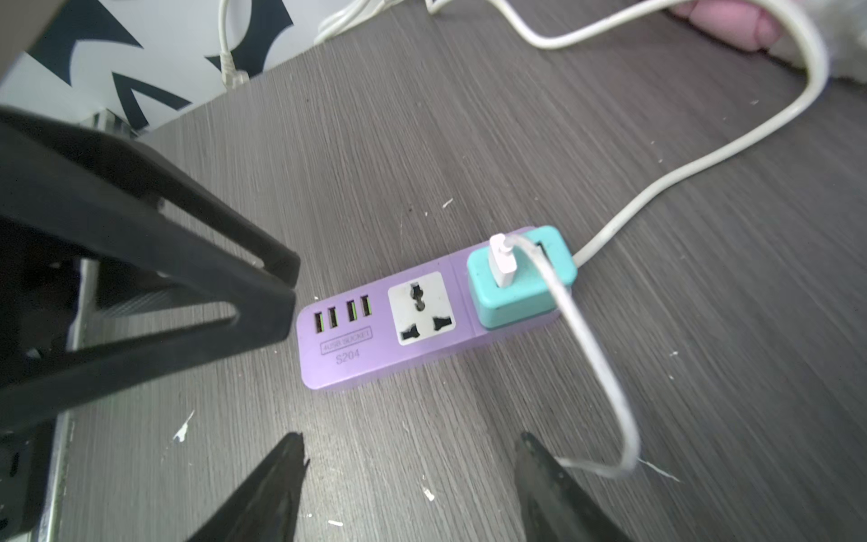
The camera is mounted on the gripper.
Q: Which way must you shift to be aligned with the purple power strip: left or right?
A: Left
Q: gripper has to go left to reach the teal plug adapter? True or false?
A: False
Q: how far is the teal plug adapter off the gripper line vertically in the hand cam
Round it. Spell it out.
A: One inch up
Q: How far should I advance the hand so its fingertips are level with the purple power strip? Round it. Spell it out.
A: Three inches
